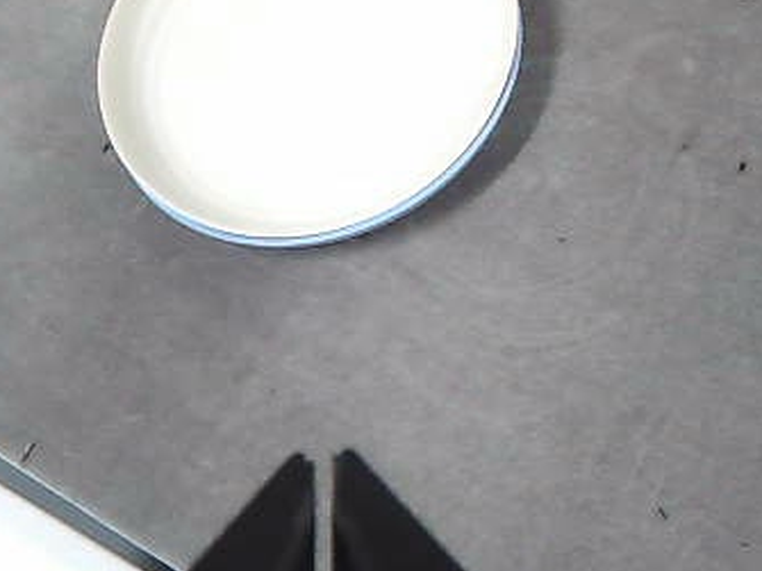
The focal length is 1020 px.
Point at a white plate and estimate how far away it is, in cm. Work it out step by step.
Pixel: (305, 44)
Edge pixels: (98, 55), (522, 55)
Apparent size = 522 − 98 = 424 px
Actual size ≈ 20.9 cm
Depth = focal length × actual size / apparent size = 1020 × 20.9 / 424 = 50.3 cm
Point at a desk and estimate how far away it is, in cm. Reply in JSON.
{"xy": [710, 269], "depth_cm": 41.1}
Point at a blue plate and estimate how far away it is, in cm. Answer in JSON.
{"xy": [483, 137], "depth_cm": 43.8}
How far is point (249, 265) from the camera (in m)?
0.472
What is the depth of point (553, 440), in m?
0.399
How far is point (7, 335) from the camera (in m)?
0.490
